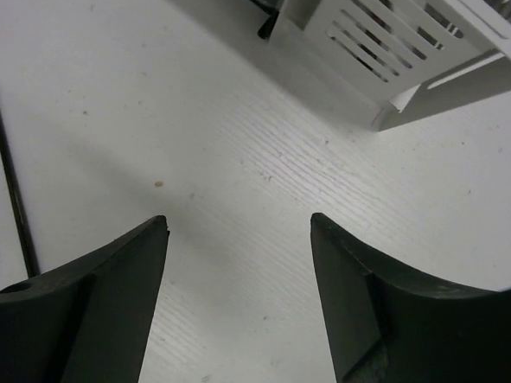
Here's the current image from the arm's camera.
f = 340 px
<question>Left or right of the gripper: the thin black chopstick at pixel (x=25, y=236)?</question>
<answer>left</answer>
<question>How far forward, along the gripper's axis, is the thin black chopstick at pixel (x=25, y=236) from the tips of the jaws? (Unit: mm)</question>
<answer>35 millimetres</answer>
